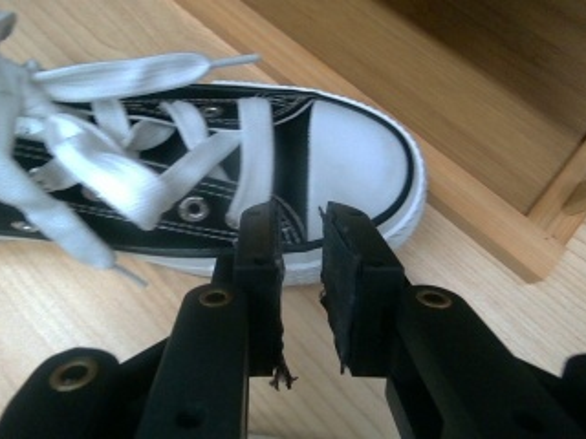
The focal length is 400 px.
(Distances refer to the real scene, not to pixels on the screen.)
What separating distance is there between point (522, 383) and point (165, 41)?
225 mm

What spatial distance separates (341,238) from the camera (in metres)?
0.090

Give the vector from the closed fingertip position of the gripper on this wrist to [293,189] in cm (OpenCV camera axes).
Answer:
(0.0, -1.7, 3.0)

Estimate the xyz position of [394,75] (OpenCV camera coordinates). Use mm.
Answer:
(54, -77, 217)

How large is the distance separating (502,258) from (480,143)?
0.194 feet

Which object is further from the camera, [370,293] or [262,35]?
[262,35]

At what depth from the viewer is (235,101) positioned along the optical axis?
0.483 ft

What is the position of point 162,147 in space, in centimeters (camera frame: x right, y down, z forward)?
(-4.7, -2.6, 14.0)

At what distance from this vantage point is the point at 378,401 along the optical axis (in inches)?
6.54

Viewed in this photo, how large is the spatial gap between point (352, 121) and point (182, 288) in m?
0.101

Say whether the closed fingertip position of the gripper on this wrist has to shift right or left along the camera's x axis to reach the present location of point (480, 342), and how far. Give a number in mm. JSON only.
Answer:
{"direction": "right", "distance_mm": 29}

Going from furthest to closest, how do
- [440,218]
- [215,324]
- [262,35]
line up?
[262,35] > [440,218] > [215,324]

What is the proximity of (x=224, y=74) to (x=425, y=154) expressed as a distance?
0.112m

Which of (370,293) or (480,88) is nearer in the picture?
(370,293)

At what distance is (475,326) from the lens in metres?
0.068

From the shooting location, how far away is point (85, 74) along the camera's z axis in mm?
117

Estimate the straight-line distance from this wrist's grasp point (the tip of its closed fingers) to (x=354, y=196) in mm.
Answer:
43

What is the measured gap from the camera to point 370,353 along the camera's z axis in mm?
81

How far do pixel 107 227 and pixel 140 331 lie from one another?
0.054 m

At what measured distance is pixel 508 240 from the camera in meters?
0.185

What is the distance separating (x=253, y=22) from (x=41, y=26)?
0.120 metres

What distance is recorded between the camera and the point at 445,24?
0.231m

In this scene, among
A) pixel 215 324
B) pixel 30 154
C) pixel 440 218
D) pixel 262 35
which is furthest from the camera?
pixel 262 35

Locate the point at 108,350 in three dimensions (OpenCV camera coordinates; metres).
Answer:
(-0.078, 0.055, 0.162)

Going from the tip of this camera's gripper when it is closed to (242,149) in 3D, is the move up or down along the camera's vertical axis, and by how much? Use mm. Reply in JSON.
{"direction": "up", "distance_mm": 31}

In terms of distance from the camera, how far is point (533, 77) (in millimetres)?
223

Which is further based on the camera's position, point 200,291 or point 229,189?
point 229,189
